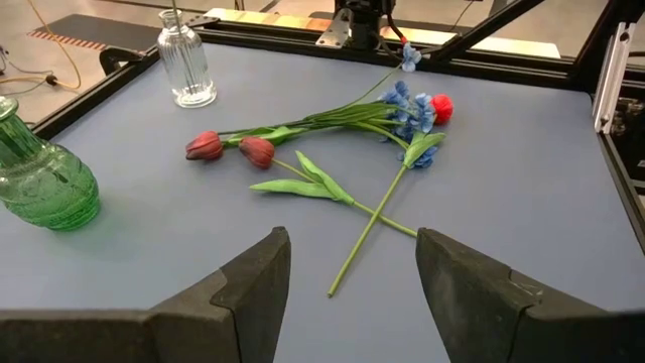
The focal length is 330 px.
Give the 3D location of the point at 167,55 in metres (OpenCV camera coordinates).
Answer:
(-0.218, -0.178, 0.449)

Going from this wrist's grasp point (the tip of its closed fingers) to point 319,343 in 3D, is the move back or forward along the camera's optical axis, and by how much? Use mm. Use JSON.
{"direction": "forward", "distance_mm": 154}

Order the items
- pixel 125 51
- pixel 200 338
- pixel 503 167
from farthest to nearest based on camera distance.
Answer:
pixel 125 51, pixel 503 167, pixel 200 338

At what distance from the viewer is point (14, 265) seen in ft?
1.035

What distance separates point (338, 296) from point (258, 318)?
232 millimetres

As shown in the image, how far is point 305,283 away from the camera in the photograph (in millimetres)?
300

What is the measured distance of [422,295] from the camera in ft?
0.953

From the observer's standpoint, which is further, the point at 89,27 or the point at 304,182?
the point at 89,27

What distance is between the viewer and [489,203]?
362 millimetres

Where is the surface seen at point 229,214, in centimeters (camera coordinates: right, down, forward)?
(-10.5, 3.3, 35.6)

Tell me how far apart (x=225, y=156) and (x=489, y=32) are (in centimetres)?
44.9

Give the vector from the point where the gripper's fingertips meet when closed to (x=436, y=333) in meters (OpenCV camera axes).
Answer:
(0.082, 0.104, 0.159)

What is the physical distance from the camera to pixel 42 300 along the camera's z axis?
29.0 cm

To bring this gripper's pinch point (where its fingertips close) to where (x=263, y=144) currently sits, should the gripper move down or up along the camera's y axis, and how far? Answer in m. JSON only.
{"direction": "up", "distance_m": 0.066}

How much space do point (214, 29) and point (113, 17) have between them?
10.218 feet

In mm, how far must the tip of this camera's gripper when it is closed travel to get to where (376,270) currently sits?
212

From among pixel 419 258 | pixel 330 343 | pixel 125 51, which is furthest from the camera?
pixel 125 51

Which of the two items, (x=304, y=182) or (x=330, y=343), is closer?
(x=330, y=343)

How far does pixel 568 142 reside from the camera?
433mm

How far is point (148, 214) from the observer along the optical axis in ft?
1.174

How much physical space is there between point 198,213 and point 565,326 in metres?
0.356

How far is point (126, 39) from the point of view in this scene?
8.713ft

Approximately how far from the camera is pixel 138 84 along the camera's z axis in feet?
1.799

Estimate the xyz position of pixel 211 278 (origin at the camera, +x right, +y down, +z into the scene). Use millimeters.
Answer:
(-24, 20, 70)

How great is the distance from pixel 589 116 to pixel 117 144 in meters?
0.670

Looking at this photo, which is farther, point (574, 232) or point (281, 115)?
point (281, 115)

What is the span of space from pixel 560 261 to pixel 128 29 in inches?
135.52
